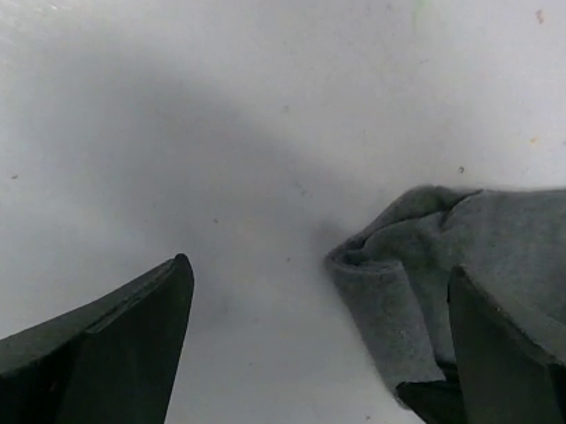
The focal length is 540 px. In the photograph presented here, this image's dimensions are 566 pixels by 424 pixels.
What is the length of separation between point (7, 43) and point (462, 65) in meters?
0.164

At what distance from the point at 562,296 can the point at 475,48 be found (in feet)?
0.493

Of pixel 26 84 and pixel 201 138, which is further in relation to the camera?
pixel 201 138

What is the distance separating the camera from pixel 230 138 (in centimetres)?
19.4

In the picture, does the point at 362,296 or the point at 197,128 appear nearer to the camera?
the point at 197,128

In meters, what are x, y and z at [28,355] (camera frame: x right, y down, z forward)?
(-0.038, 0.022, 0.085)

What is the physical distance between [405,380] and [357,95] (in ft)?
0.420

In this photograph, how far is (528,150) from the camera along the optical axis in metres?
0.245

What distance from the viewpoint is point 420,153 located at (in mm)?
224

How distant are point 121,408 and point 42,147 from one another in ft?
0.324

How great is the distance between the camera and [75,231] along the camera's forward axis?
0.185 meters

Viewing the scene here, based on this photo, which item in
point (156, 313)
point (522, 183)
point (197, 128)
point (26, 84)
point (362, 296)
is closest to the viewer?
point (156, 313)

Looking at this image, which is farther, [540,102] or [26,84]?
[540,102]

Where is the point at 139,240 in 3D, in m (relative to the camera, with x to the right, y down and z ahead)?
(-0.049, 0.010, 0.193)

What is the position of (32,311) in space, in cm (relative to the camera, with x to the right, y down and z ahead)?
(-8.3, 3.3, 18.8)

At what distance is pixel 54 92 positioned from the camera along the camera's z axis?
0.171 m

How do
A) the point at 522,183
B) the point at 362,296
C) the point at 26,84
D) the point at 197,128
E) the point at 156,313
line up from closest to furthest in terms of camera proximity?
the point at 156,313
the point at 26,84
the point at 197,128
the point at 362,296
the point at 522,183

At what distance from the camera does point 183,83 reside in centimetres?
18.3

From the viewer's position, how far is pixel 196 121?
188 mm

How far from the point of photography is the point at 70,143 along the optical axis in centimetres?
17.7

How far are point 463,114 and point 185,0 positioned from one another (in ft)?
0.402

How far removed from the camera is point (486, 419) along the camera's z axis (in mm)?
107

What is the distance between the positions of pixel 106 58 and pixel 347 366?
161 mm
